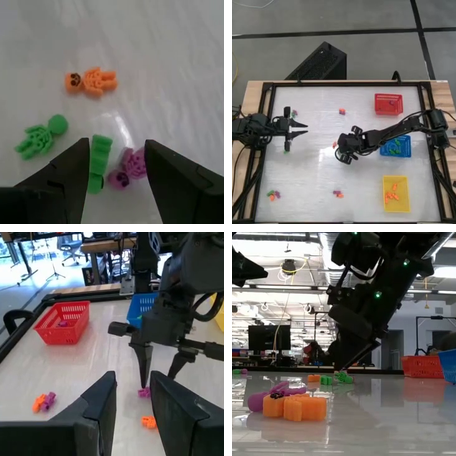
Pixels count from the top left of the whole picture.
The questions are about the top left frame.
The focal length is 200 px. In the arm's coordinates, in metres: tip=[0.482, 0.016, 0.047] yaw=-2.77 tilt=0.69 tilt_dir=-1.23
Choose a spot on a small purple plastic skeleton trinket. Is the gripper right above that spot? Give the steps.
Small purple plastic skeleton trinket: pixel (127, 169)
Where the gripper would land: (115, 153)
Offset right in the image ≈ 0.005 m
Offset up in the image ≈ -0.011 m
Image right, in the arm's axes = (cos(yaw), sin(yaw)) = (cos(-2.77), sin(-2.77)) = (-0.932, -0.363)
Image up, in the arm's axes = (-sin(yaw), cos(yaw)) = (0.363, -0.932)
Move = offset right × image right + offset up × image up = 0.005 × (-0.932, -0.363) + (-0.011) × (0.363, -0.932) = (-0.009, 0.008) m
New position = tip + move = (0.482, 0.016) + (-0.009, 0.008) = (0.473, 0.024) m
Length of the move = √((-0.009)² + 0.008²) = 0.012 m
Lined up (within 0.02 m)? 0.012 < 0.02, so yes
